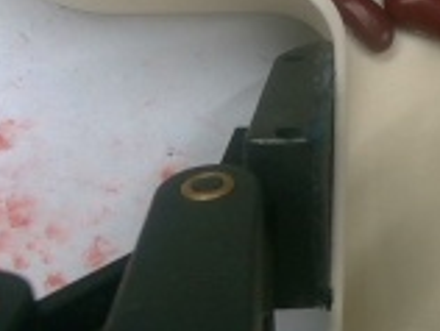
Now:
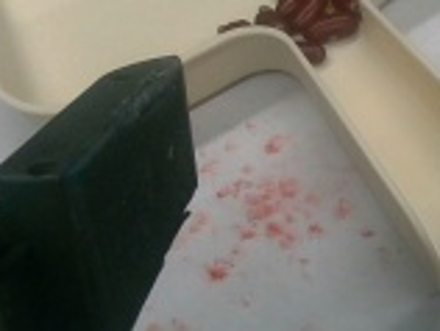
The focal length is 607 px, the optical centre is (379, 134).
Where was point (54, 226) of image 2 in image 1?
on the gripper
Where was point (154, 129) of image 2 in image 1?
on the gripper
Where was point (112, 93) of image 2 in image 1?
on the gripper
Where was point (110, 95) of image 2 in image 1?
on the gripper
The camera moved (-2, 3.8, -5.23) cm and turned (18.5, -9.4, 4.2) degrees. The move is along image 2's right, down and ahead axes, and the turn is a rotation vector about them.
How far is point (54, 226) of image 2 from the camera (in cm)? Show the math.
In image 1: it moves with the camera, so can't triangulate
Estimated depth ≈ 6.9 cm
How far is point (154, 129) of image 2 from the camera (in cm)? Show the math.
In image 1: it moves with the camera, so can't triangulate
Estimated depth ≈ 9.0 cm
